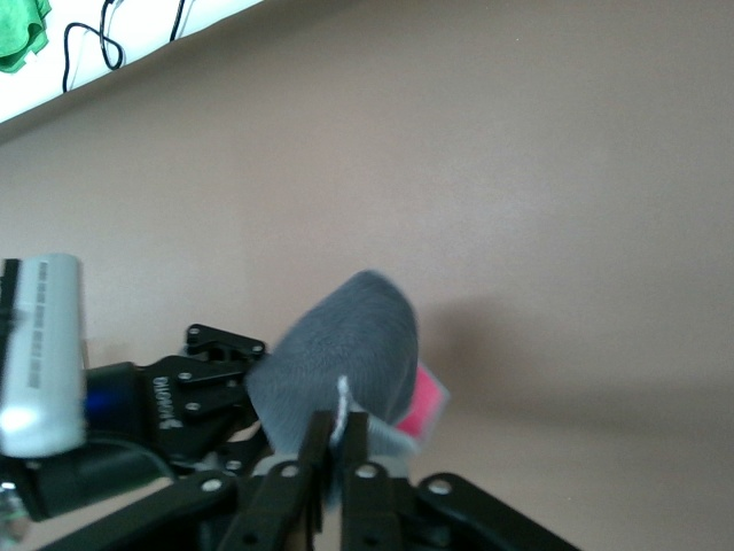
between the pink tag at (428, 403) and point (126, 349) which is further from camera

point (126, 349)

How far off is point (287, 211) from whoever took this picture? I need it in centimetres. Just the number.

57.8

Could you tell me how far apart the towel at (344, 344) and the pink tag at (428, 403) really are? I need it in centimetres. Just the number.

11.2

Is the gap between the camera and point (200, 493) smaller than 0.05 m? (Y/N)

N

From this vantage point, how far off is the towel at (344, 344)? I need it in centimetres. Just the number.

22.7

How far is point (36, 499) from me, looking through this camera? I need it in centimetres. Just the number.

24.8

